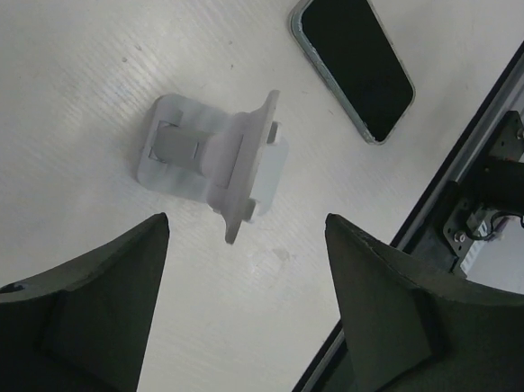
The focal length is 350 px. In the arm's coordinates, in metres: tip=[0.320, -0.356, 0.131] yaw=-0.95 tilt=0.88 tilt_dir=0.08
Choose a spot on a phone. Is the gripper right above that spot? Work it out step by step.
Phone: at (336, 27)
Where the gripper would land: (162, 184)
Gap right in the picture ≈ 0.142 m
Gap up in the picture ≈ 0.118 m
Picture right, in the arm's axes = (cos(yaw), sin(yaw)) = (cos(-0.95), sin(-0.95)) = (0.582, -0.813)
Picture up, in the arm's axes = (-sin(yaw), cos(yaw)) = (0.813, 0.582)
Move = gap right × picture right + gap up × picture up = 0.142 × (0.582, -0.813) + 0.118 × (0.813, 0.582) = (0.179, -0.047) m
New position = tip + move = (0.320, -0.356) + (0.179, -0.047) = (0.499, -0.403) m
Distance to move = √(0.179² + (-0.047)²) = 0.185 m
Lined up (within 0.02 m)? 0.185 ≥ 0.02, so no
